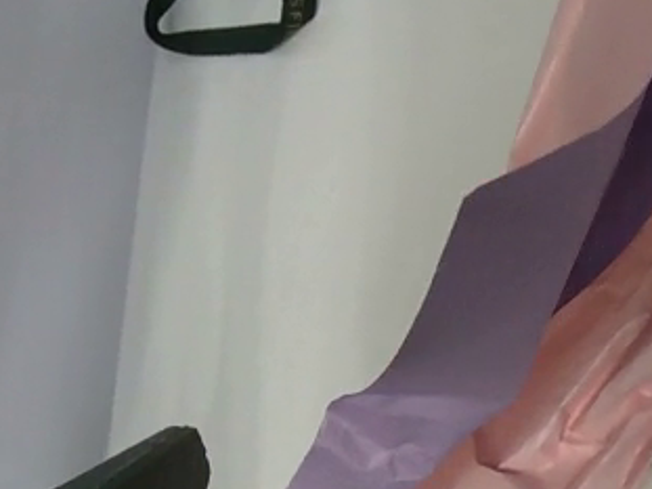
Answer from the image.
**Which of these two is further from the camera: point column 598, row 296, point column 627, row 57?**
point column 598, row 296

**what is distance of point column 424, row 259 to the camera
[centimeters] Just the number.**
48.3

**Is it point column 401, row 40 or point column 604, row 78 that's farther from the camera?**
point column 401, row 40

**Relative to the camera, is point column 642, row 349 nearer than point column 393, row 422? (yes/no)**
no

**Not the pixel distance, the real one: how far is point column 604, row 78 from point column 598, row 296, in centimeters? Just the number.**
8.3

